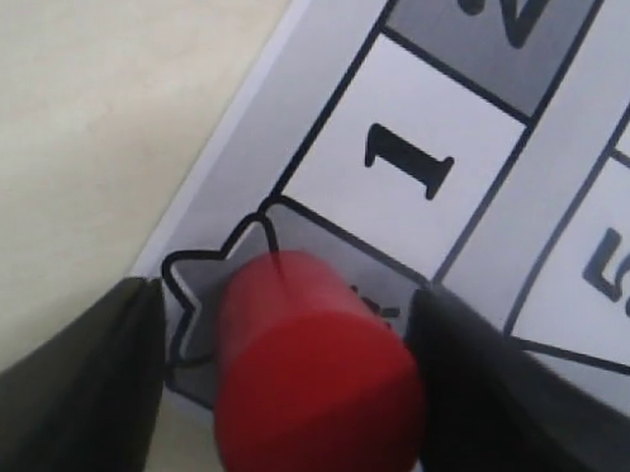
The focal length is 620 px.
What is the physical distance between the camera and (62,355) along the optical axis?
0.085 meters

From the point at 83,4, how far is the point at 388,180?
8.1cm

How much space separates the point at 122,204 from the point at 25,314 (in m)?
0.033

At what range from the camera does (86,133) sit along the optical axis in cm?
13.9

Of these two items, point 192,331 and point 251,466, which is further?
point 192,331

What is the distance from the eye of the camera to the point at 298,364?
0.096 m

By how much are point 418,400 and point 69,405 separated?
0.053 metres

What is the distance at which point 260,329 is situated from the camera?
101 mm

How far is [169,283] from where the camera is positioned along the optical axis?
146 mm

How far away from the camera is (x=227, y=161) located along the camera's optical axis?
14.4cm

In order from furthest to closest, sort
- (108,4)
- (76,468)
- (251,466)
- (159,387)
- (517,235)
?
(517,235) > (108,4) > (159,387) > (251,466) > (76,468)

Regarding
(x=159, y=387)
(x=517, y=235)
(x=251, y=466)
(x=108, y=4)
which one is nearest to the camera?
(x=251, y=466)

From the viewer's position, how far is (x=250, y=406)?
96 millimetres

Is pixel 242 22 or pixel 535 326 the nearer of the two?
pixel 242 22

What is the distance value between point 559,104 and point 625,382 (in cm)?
7.3

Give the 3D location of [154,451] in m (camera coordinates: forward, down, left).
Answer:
(0.150, 0.050, 0.038)

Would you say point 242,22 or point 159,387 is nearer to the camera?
point 159,387

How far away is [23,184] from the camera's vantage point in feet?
0.454

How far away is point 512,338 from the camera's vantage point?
0.528 feet

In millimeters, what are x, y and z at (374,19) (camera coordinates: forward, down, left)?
(145, -51, -14)

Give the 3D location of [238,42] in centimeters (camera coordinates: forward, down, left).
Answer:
(14.1, -4.5, 1.8)

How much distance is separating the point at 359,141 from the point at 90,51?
0.065m

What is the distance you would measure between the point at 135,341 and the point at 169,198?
0.172 feet
